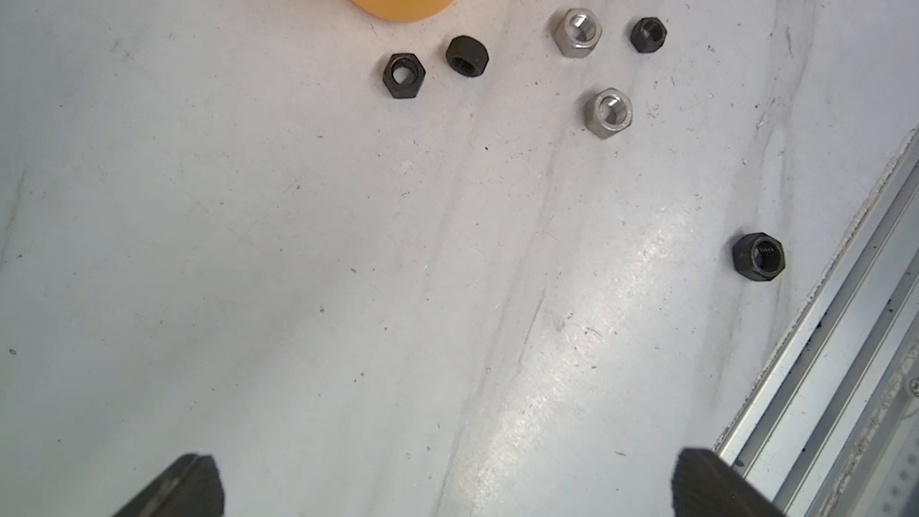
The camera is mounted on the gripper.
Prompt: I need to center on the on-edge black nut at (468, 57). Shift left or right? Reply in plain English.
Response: The lateral correction needed for the on-edge black nut at (468, 57) is to the right.

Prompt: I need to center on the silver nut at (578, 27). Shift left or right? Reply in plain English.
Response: The lateral correction needed for the silver nut at (578, 27) is to the right.

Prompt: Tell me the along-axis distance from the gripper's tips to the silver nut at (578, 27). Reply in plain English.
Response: The silver nut at (578, 27) lies ahead of the gripper tips, along the gripper axis, by 0.239 m.

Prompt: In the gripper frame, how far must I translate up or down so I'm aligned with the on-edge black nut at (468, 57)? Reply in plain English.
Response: In gripper coordinates, the vertical correction needed to align with the on-edge black nut at (468, 57) is 0.032 m up.

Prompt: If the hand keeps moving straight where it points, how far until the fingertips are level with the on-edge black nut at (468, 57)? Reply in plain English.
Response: The approach depth from the fingertips to the on-edge black nut at (468, 57) is about 0.200 m.

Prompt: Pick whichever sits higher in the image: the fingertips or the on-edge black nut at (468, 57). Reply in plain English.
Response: In the image, the on-edge black nut at (468, 57) appears higher than the fingertips.

